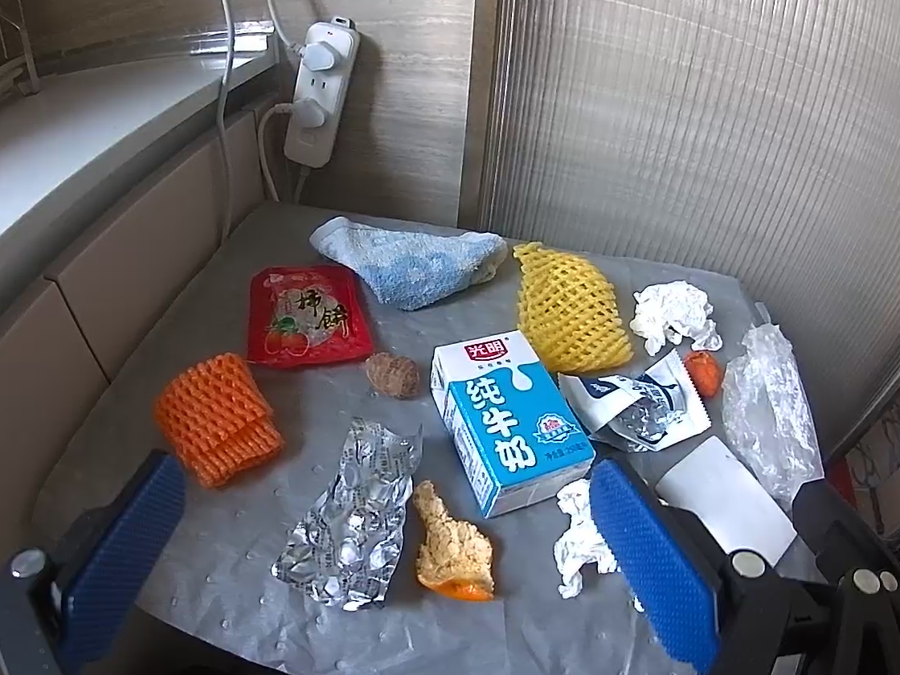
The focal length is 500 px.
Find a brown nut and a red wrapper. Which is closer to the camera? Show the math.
Brown nut: pixel (392, 374), depth ≈ 32.0 cm
Red wrapper: pixel (303, 312), depth ≈ 38.4 cm
Depths: 32.0 < 38.4
Answer: brown nut
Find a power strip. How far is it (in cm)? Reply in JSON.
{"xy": [329, 51], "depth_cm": 42.6}
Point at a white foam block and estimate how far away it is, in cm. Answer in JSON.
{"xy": [709, 483], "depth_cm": 25.5}
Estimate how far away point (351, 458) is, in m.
0.28
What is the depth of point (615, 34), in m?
0.36
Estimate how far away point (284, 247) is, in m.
0.46
